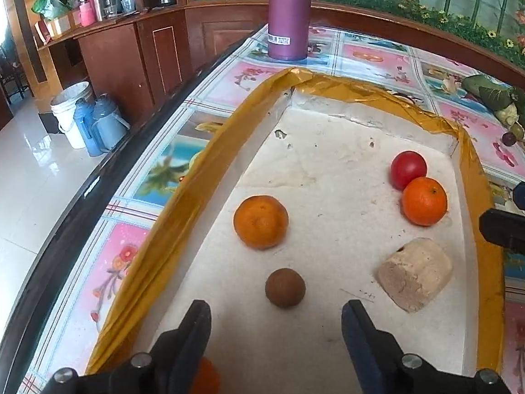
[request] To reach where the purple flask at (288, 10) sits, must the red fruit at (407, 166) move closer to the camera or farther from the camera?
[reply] Farther
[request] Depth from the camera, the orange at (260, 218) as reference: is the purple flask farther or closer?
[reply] Farther
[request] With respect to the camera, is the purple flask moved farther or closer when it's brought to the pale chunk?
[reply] Closer
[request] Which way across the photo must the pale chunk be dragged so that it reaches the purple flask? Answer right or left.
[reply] Left
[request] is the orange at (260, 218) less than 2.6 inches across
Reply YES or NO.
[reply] YES
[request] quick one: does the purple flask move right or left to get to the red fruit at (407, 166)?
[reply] Right
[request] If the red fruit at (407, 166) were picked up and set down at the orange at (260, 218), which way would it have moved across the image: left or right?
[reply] Left
